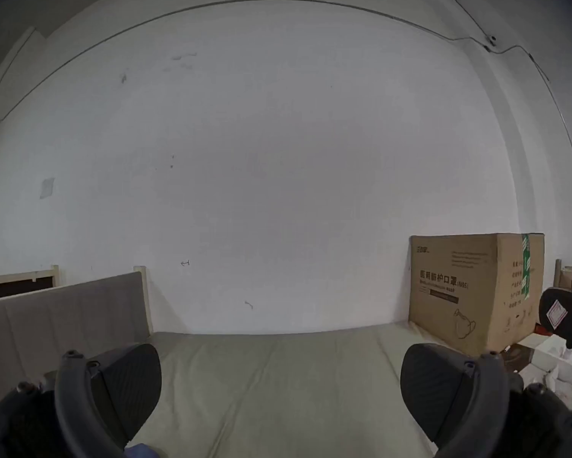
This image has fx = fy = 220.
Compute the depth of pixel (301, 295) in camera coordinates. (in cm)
The camera is 107 centimeters from pixel (301, 295).

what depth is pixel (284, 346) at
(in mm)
I'd estimate 890 millimeters.

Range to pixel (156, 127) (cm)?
108 centimeters, roughly.

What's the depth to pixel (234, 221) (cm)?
Its depth is about 108 centimeters.

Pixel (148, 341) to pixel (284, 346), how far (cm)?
About 71 centimeters.

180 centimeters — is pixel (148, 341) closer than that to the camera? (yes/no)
yes

